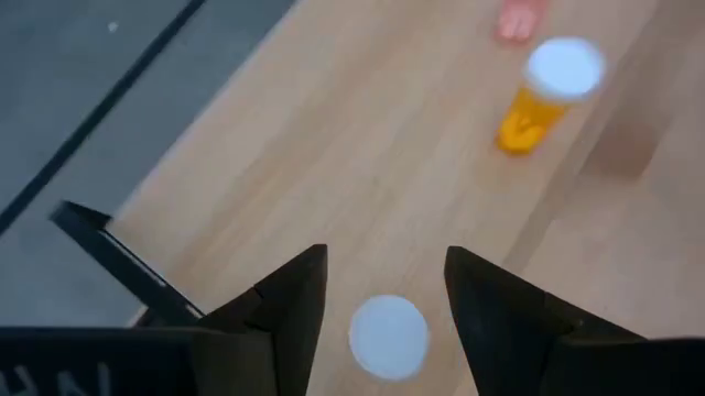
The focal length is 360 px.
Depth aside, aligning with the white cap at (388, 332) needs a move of 0.1 cm right and 2.6 cm down.
